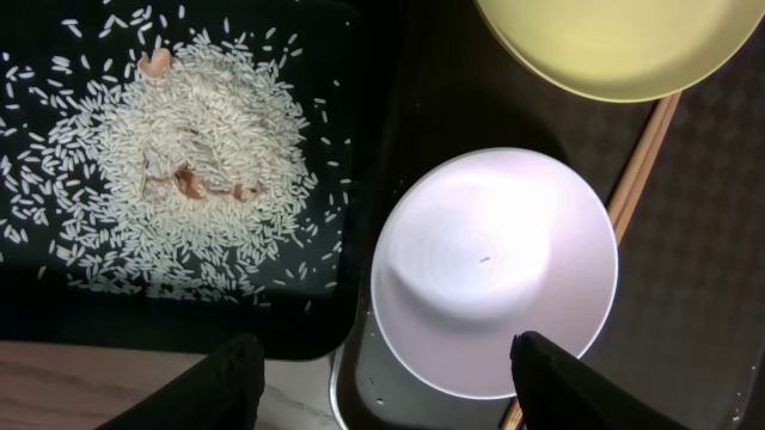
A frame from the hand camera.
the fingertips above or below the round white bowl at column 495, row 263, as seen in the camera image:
Below.
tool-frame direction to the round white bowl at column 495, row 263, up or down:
Down.
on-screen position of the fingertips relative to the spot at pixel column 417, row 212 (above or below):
Below.
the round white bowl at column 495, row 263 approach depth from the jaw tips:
11.9 cm.
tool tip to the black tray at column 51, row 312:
18.4 cm.
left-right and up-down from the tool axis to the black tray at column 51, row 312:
Left: 16.0 cm, down: 5.1 cm.
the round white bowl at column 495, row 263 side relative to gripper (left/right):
Right.
